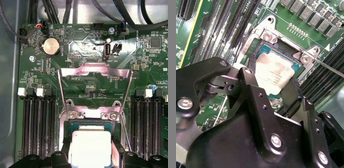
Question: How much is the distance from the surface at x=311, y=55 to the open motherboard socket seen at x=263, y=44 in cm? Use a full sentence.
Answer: A string stretched from the surface at x=311, y=55 to the open motherboard socket seen at x=263, y=44 would measure 5.1 cm.

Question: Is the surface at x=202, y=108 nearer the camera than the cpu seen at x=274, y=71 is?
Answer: no

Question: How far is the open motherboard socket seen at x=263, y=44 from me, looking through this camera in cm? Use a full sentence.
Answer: The camera is separated from the open motherboard socket seen at x=263, y=44 by 13.4 cm.

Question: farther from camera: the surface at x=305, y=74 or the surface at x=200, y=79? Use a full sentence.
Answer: Looking at the surface at x=305, y=74 and the surface at x=200, y=79, the one further back is the surface at x=305, y=74.

